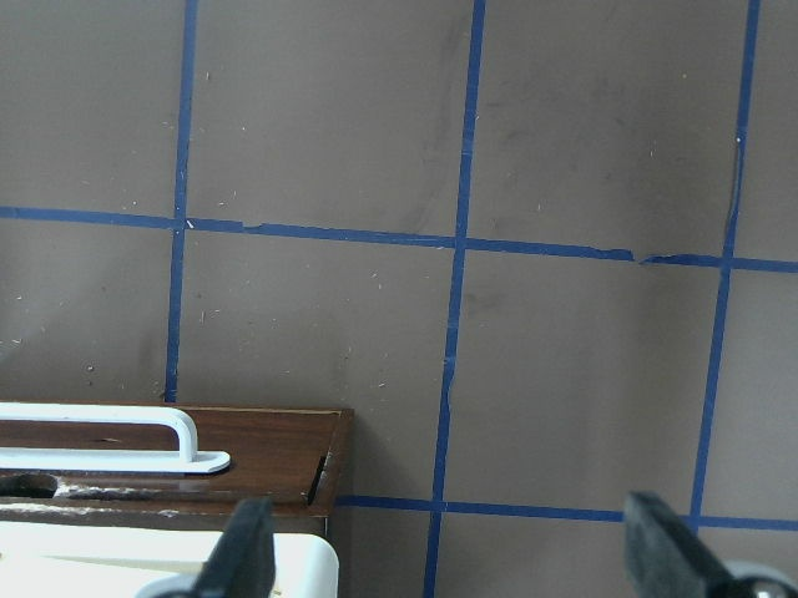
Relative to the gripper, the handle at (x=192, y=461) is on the left.
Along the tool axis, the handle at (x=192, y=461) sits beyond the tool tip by 214 millimetres.
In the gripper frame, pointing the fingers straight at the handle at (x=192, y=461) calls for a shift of 152 millimetres left and 71 millimetres down.
